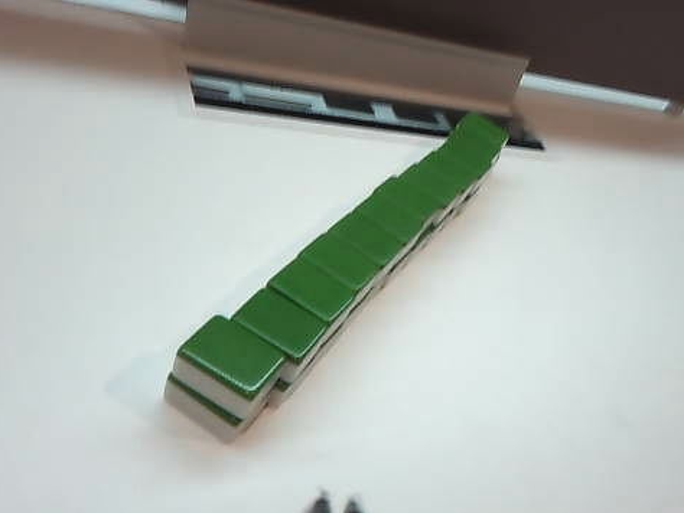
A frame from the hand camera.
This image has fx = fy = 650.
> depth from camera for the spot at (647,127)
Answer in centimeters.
Approximately 85.4 centimeters.
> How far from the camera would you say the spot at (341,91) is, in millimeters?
Approximately 656 millimeters.
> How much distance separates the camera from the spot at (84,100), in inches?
Approximately 20.2 inches.
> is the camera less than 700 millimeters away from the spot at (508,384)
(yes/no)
Yes.
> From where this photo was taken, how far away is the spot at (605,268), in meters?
Approximately 0.572 meters.
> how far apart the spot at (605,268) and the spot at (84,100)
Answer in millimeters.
Approximately 450 millimeters.
